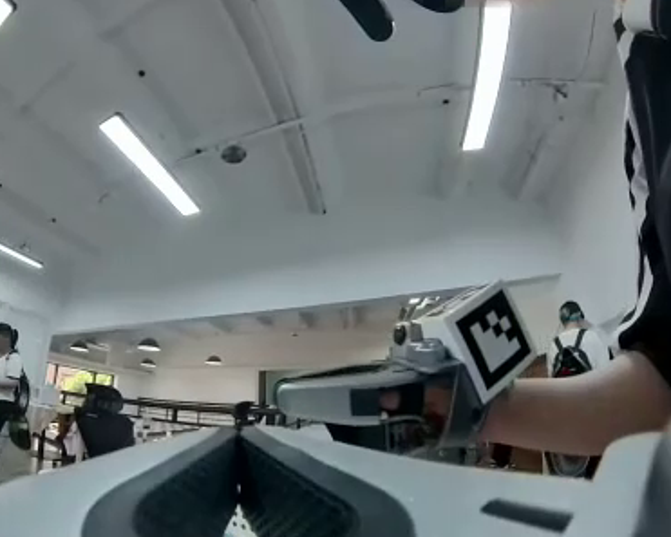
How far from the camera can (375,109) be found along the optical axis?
256.8 cm

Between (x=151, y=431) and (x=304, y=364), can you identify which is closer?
(x=151, y=431)

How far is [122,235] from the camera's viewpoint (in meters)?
3.579

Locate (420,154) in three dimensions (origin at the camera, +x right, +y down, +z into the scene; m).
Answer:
(0.997, -1.269, 3.128)

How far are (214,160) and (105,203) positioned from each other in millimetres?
1862

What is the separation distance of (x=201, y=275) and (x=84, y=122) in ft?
8.085

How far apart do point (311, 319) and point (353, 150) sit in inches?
122.08

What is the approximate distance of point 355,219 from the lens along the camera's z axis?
359.3 cm

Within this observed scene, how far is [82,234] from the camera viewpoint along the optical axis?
3248 mm

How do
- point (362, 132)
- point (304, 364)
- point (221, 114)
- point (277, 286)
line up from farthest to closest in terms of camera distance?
point (304, 364), point (277, 286), point (362, 132), point (221, 114)

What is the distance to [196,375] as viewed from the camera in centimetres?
472.9

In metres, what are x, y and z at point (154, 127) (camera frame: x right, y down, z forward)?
(-1.766, -1.570, 2.279)

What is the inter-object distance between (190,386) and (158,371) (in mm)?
904

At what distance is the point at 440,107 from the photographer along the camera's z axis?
2.604 m

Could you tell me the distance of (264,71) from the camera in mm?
1974

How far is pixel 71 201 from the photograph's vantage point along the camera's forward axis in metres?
2.645

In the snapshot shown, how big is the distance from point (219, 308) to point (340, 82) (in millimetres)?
2893

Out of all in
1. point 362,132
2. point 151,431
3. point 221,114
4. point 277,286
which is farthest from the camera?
point 277,286

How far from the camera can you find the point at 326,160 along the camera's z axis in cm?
300.9

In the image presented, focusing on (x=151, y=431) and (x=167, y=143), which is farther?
(x=167, y=143)

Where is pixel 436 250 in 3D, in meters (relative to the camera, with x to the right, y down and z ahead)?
(1.198, -0.218, 3.357)

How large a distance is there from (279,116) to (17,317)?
5.431 metres

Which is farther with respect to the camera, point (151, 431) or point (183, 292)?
point (183, 292)
